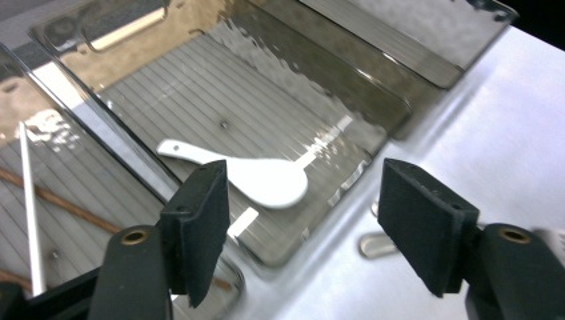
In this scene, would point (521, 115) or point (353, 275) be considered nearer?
point (353, 275)

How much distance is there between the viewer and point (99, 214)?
22.7 centimetres

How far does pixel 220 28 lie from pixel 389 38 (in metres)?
0.207

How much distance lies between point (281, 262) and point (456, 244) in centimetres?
16.9

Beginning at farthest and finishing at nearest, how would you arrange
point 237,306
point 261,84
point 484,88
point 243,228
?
point 484,88, point 261,84, point 243,228, point 237,306

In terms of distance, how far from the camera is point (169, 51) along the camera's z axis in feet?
1.053

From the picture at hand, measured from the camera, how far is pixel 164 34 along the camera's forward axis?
31.2cm

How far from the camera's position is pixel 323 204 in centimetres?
24.7

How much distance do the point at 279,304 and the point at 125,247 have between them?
0.173 m

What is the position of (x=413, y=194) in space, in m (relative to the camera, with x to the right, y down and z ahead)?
(0.038, 0.010, 0.083)

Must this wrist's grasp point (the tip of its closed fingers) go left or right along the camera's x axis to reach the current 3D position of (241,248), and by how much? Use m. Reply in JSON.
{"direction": "left", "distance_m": 0.041}

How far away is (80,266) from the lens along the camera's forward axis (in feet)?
0.686

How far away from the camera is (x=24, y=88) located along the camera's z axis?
246mm

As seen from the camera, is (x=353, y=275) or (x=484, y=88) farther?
(x=484, y=88)

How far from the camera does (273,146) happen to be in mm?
271

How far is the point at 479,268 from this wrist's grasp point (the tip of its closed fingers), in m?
0.062

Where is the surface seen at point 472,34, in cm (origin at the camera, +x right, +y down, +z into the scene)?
(20.6, -13.7, 31.1)

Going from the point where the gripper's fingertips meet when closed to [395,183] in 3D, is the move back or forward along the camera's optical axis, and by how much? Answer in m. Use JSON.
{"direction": "back", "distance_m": 0.021}

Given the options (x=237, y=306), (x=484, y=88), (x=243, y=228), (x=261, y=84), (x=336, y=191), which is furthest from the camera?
(x=484, y=88)

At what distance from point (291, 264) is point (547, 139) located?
29.9 centimetres

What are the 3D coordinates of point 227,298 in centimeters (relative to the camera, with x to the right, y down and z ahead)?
(-4.0, 9.9, 20.7)

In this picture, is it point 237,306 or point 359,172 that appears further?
point 359,172

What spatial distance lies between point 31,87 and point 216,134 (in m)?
0.163

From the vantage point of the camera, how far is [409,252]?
0.086 m

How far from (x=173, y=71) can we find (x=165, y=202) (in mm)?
149

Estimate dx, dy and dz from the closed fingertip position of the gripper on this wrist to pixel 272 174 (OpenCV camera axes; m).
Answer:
(-0.018, 0.004, 0.125)

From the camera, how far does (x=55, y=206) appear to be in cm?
22.8
